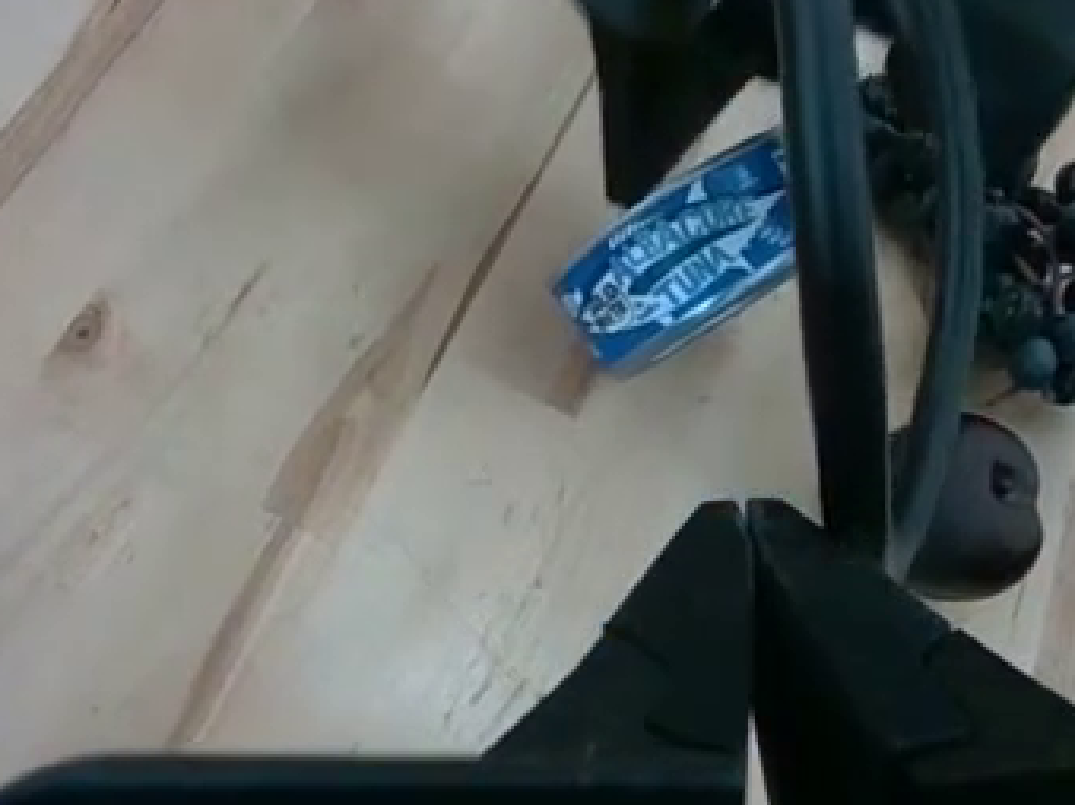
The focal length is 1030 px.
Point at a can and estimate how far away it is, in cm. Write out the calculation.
Position in the image: (677, 270)
Opposite edges: (653, 190), (729, 314)
Size in the image = sqrt((729 - 653)^2 + (314 - 190)^2) = 145 px
Real size: about 3.6 cm
Depth = focal length * real size / size in the image = 1030 * 3.6 / 145 = 25.6 cm
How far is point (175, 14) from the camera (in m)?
0.30
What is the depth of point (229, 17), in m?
0.31
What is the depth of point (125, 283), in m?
0.27
